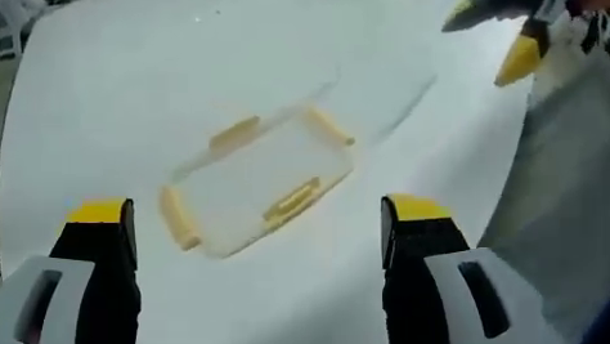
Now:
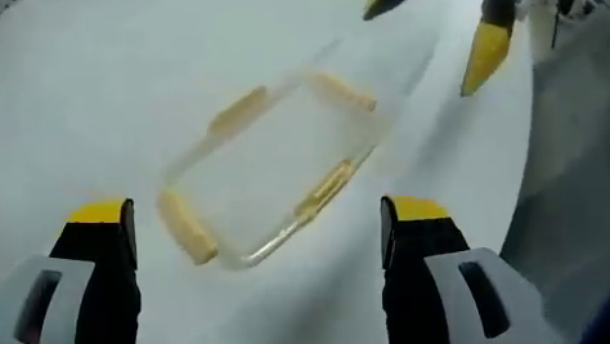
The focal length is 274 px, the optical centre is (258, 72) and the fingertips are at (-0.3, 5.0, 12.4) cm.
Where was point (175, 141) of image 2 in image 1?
[181, 151]
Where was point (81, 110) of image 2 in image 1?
[104, 118]
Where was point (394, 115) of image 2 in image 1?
[369, 150]
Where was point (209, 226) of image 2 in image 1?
[199, 222]
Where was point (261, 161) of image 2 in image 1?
[248, 176]
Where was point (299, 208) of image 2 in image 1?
[267, 214]
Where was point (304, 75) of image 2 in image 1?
[297, 109]
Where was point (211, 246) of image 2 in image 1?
[197, 237]
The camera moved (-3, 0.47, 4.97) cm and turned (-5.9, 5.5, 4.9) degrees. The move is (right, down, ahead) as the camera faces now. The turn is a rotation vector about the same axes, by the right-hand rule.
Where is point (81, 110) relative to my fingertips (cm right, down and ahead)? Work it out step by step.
Match in image 1: (104, 118)
Lens distortion: too large to triangulate
Depth by eye: about 27.3 cm
Right of the camera: about -20.9 cm
Down from the camera: about 4.4 cm
Offset = (right, down, depth) - fingertips = (-20.9, 4.4, 27.3) - (-0.3, 5.0, 12.4) = (-20.6, -0.6, 14.9) cm
Between the fingers? no
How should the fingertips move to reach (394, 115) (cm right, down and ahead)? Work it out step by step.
Match in image 1: (369, 150)
Lens distortion: large, but it has little effect on this depth
Without the rotation = (369, 150) rotated by (5.9, -5.5, -4.9) degrees = (342, 110)
Shift in x = 342 - 394 = -52 px
Pixels from centre = 342 - 258 = 84 px
Depth = (focal length * move right - pixels from centre * move ahead) / shift = (274 * (-3) - 84 * 4.97) / (-52) = (-822 - 417.48) / (-52) = -1239.48 / (-52) = 23.8 cm
Right of the camera: about 13.1 cm
Down from the camera: about 4.1 cm
Offset = (right, down, depth) - fingertips = (13.1, 4.1, 23.8) - (-0.3, 5.0, 12.4) = (13.4, -0.9, 11.4) cm
Between the fingers? no
